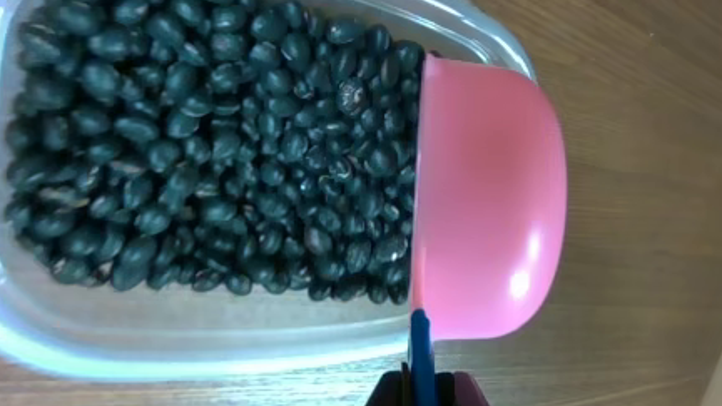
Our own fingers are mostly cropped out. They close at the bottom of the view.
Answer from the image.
end effector approach offset of the bowl seen at column 84, row 333 = 3.6 cm
the bowl seen at column 84, row 333 lateral position vs fingertips = 8.6 cm left
